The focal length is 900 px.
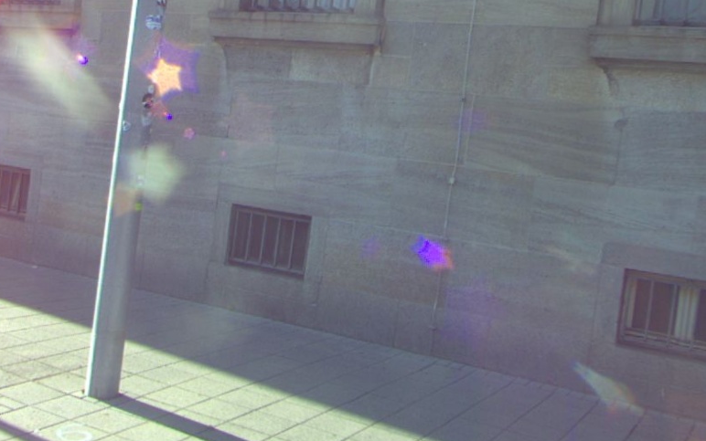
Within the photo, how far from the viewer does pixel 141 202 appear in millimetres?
5027

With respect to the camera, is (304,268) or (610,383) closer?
(610,383)

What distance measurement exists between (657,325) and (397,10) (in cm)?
306

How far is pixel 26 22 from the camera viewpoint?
9041 millimetres

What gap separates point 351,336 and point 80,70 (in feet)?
12.7

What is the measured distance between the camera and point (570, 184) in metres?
6.81

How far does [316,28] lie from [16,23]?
3.59m

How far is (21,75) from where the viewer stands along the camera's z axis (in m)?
9.22

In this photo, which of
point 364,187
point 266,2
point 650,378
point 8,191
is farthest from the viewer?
point 8,191

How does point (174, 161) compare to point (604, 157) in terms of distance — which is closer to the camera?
point (604, 157)

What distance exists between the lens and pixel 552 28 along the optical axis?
687cm

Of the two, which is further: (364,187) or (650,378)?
(364,187)

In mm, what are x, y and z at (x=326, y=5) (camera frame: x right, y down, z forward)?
(-252, -1855, 8035)

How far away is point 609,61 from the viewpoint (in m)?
6.65

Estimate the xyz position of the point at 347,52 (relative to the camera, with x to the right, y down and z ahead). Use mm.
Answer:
(-65, -1365, 7574)

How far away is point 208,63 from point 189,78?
0.80ft

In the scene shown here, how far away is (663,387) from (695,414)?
0.25 metres

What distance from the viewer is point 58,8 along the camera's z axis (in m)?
8.83

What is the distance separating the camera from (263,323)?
7.65 meters

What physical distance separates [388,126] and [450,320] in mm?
1581

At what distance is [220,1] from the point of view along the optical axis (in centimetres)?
810

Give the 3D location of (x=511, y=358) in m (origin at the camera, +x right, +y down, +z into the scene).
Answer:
(1.16, 0.99, 6.96)

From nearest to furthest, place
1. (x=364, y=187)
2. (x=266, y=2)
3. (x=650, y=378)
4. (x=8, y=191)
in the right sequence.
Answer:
(x=650, y=378), (x=364, y=187), (x=266, y=2), (x=8, y=191)
